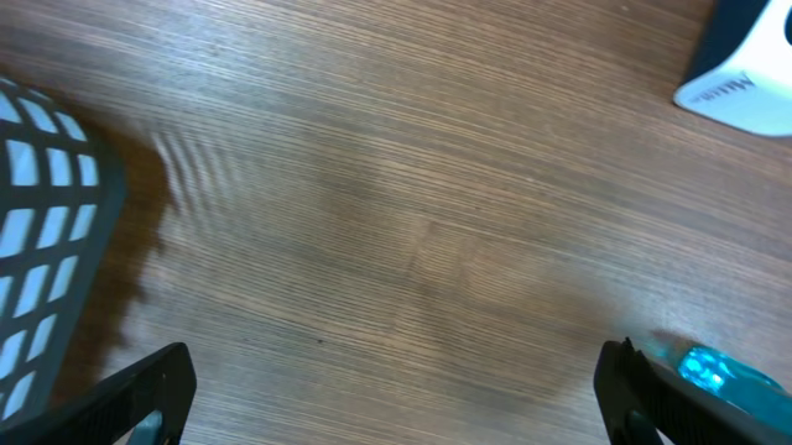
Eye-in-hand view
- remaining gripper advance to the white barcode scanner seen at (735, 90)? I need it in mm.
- To be level with the white barcode scanner seen at (735, 90), the gripper must still advance 182 mm.
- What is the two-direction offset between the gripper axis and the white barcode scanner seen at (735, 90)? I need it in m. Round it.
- The alignment correction needed for the white barcode scanner seen at (735, 90) in the gripper frame is 0.21 m to the right and 0.04 m up.
